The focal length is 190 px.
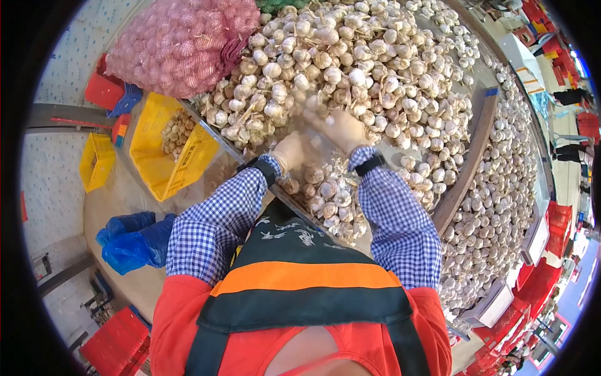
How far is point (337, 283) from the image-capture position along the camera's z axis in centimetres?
21.8

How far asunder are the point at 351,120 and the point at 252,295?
399 mm

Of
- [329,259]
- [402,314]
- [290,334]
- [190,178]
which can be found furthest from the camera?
[190,178]

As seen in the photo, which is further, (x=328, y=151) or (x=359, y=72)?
(x=328, y=151)

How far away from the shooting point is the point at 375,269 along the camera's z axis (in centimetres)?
25.2

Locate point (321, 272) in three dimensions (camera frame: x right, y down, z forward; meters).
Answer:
(0.009, 0.108, 0.230)

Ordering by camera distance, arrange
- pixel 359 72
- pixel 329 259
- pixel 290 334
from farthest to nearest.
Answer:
pixel 359 72
pixel 329 259
pixel 290 334

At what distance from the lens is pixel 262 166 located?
38.8cm

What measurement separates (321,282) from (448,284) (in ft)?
2.42

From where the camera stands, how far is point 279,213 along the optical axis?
512mm

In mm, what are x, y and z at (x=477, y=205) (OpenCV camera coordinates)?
(608, 64, 531)

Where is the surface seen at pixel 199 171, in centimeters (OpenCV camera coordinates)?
(-72.8, -10.2, 105.8)

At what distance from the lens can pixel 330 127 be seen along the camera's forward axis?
43.4cm

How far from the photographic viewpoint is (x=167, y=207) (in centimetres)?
199.5

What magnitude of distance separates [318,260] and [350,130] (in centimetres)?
28.7

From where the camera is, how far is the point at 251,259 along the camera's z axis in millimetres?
234

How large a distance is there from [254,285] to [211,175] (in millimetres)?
1670

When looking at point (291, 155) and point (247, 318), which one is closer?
point (247, 318)

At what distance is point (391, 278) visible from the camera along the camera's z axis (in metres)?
0.24

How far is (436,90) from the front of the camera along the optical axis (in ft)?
1.49

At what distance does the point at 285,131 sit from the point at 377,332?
0.52 metres

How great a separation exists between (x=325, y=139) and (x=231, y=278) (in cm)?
43.1

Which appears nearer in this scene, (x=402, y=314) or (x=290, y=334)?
(x=290, y=334)
